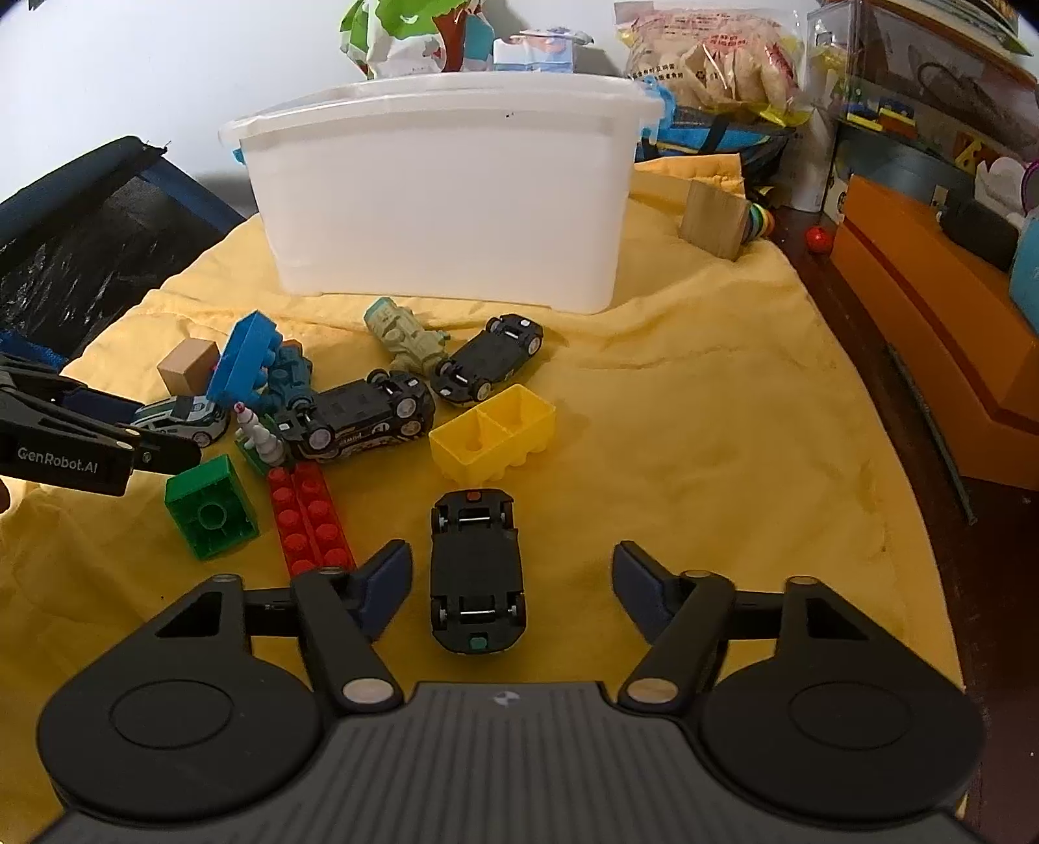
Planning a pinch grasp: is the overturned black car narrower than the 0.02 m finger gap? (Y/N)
N

